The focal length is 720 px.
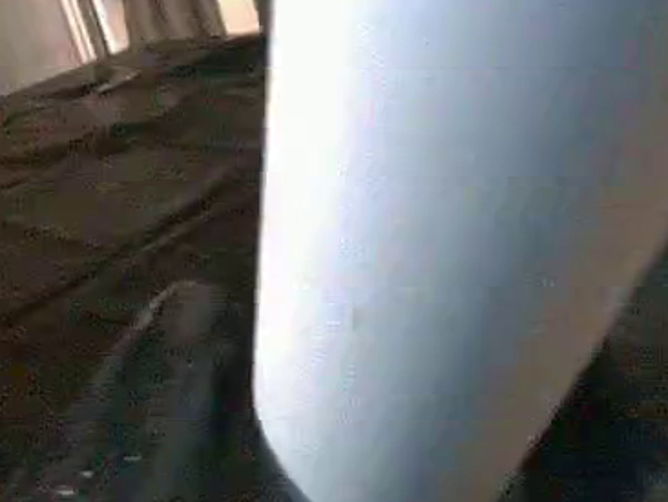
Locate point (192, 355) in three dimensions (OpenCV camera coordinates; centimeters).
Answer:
(-1.6, 1.2, 8.0)

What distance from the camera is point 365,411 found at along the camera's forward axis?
6.6 cm

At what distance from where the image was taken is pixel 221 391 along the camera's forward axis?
8.0 cm

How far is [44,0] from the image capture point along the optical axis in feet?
5.11

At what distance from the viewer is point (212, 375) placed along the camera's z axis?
8.0 cm

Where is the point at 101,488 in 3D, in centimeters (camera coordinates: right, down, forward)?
(-2.0, 2.1, 6.2)

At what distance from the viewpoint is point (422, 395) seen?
6.4 cm

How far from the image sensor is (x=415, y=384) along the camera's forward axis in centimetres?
6.3

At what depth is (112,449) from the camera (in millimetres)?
66

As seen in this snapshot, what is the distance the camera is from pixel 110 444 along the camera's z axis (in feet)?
0.22
